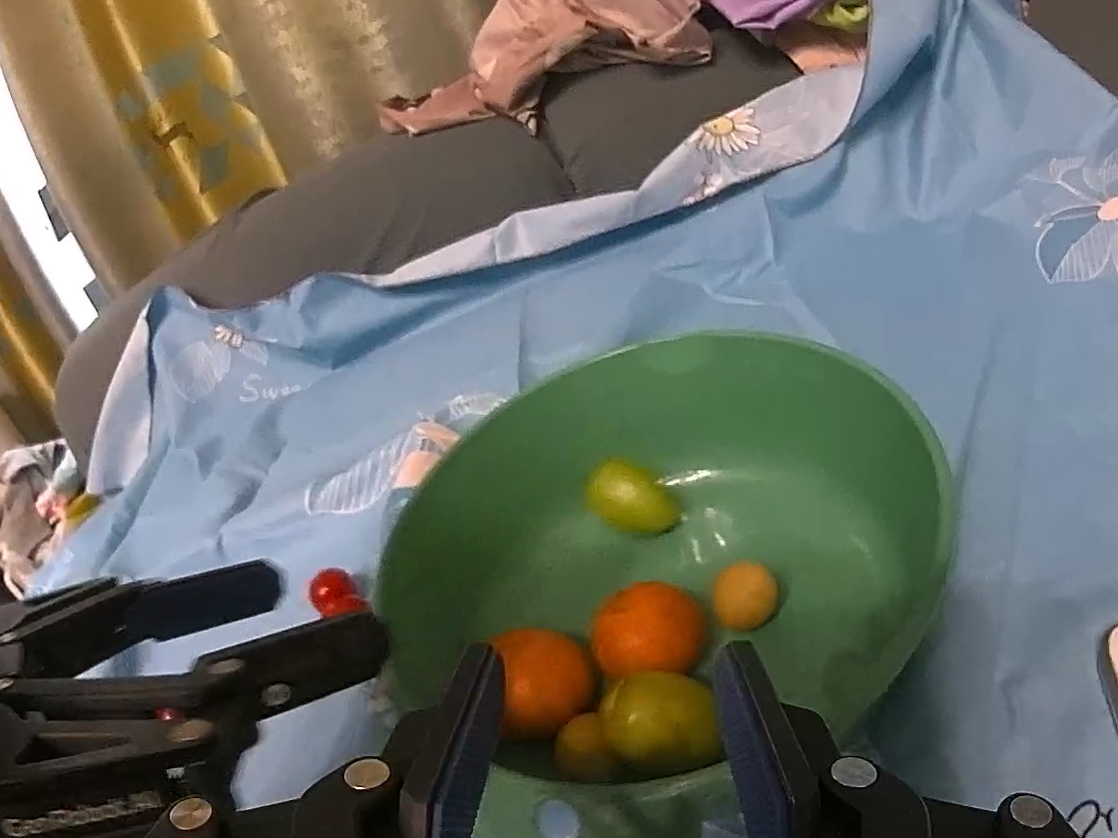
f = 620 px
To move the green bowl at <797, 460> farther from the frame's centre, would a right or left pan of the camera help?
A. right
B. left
B. left
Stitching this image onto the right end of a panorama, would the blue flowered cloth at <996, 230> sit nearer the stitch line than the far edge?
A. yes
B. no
B. no
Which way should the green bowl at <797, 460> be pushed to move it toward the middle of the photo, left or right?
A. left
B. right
A. left
